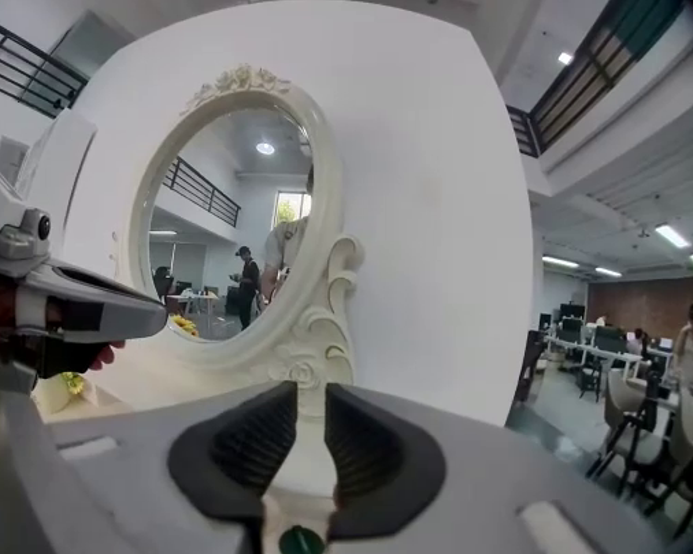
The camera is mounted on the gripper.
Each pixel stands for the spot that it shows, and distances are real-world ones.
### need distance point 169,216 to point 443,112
665mm

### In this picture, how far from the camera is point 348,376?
309mm

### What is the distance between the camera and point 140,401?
300mm

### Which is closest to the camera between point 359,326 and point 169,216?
Point 359,326

